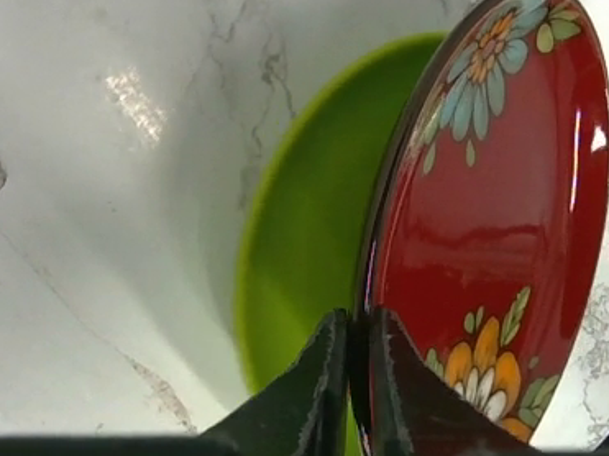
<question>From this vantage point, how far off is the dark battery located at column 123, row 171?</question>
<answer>This image doesn't seem to have a dark battery in it.</answer>
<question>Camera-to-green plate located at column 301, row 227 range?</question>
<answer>The camera is 18.9 centimeters from the green plate located at column 301, row 227.</answer>
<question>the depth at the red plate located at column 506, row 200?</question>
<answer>19.3 centimeters from the camera.</answer>
